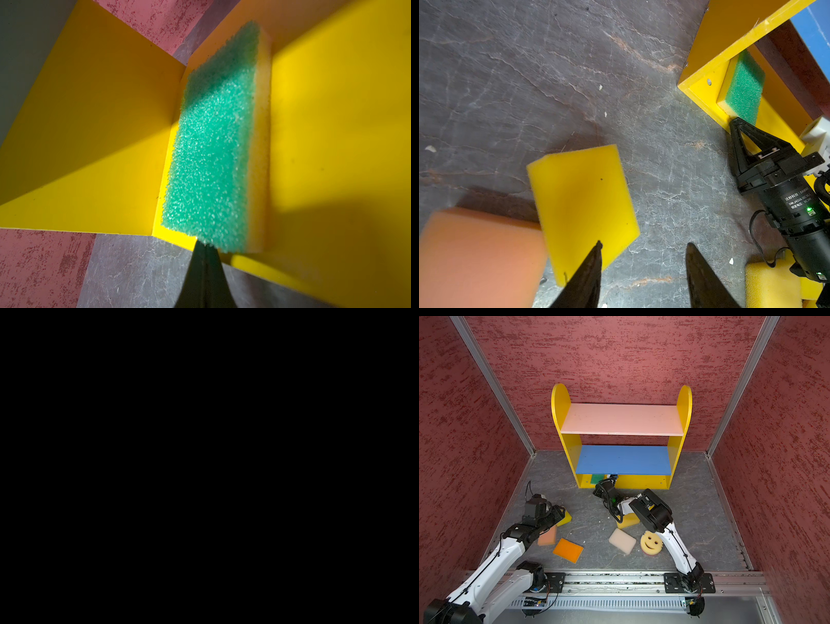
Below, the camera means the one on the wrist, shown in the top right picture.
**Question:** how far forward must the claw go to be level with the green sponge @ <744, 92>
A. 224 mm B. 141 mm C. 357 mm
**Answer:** A.

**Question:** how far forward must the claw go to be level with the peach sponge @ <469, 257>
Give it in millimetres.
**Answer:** 10 mm

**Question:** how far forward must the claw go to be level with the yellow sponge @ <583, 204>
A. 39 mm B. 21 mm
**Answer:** A.

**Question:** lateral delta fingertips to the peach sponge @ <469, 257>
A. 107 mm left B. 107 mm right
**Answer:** A.

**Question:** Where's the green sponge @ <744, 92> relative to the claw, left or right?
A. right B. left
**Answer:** A.

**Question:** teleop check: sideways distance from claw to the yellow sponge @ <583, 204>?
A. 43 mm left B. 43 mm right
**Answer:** A.

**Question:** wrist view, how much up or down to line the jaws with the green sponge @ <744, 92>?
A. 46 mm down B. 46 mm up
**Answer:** B.

